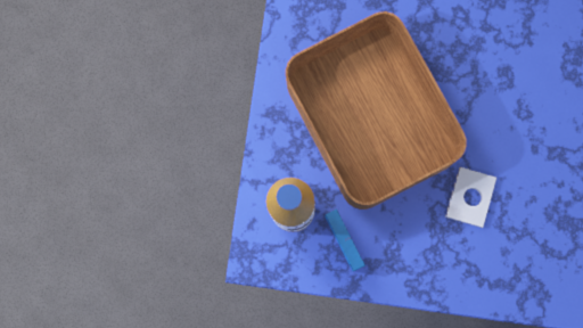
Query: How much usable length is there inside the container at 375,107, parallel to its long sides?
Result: approximately 8.9 in
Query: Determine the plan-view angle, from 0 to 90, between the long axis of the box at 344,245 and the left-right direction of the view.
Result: approximately 64 deg
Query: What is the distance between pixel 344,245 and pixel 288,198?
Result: approximately 6.3 in
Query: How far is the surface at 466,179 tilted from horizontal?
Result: approximately 0 deg
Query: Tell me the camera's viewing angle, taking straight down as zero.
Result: approximately 9 deg
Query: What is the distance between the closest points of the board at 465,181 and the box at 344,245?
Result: approximately 5.3 in
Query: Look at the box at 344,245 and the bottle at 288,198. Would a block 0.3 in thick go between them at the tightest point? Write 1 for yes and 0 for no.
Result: 1
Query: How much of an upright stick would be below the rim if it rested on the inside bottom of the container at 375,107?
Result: approximately 2.5 in
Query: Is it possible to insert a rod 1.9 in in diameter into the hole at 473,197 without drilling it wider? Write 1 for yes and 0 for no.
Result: 0
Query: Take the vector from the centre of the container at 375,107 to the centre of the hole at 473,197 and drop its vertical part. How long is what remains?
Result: approximately 7.2 in
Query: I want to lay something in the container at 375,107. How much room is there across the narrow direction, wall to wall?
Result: approximately 6.7 in
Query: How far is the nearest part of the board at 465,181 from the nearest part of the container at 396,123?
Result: approximately 0.4 in
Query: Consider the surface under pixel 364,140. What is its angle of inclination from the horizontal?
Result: approximately 0 deg
